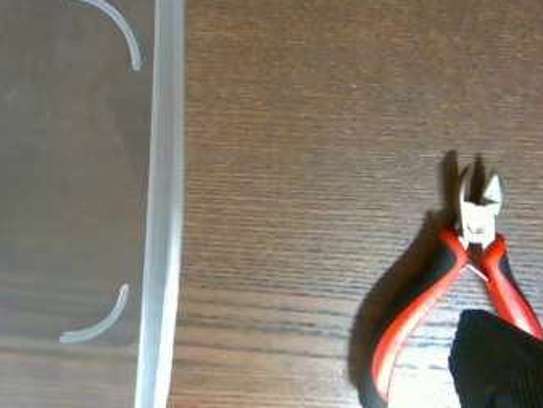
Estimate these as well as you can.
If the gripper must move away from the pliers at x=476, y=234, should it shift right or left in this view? left
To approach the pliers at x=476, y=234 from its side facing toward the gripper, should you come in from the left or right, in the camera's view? left
